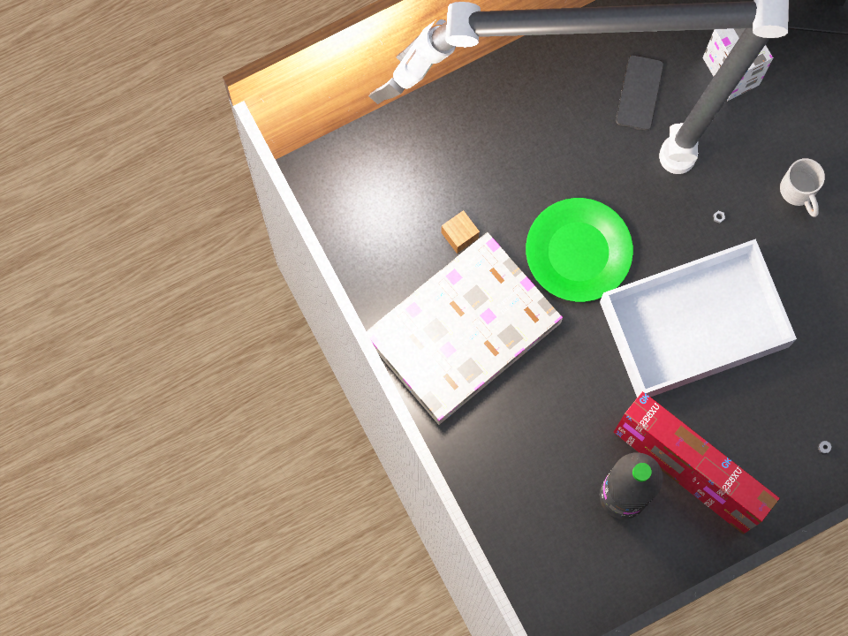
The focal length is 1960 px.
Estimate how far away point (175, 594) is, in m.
4.335
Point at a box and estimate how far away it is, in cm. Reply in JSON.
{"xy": [463, 328], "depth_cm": 359.7}
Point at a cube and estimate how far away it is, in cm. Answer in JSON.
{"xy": [460, 231], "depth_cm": 363.8}
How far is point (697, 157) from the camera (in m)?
3.628
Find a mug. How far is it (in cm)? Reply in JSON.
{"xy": [803, 184], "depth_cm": 370.8}
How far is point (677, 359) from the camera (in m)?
3.635
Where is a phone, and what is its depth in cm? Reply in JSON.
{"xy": [639, 93], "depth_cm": 374.2}
